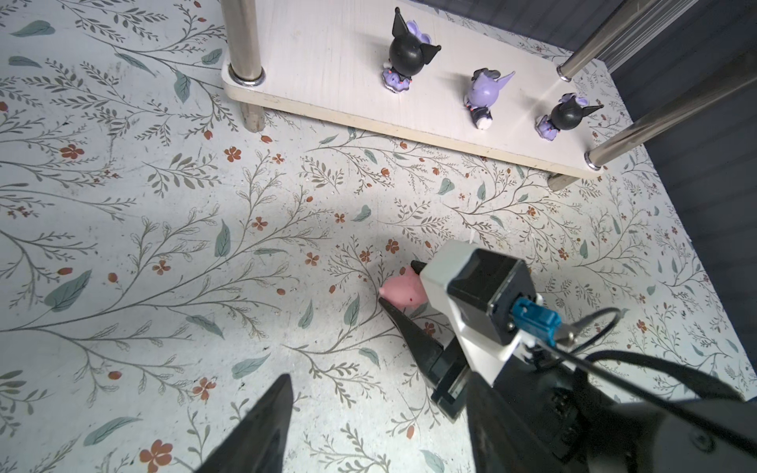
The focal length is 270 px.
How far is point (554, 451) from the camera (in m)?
0.155
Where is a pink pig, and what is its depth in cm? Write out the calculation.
Location: (403, 291)
Edges: (394, 277), (414, 308)
Size in the image = √((414 − 394)² + (308 − 277)²) = 37 px
True size ≈ 3.2 cm
Distance = focal length × true size ÷ size in the image = 270 × 3.2 ÷ 37 = 23.4 cm
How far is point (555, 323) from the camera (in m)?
0.132
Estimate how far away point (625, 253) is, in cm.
45.0
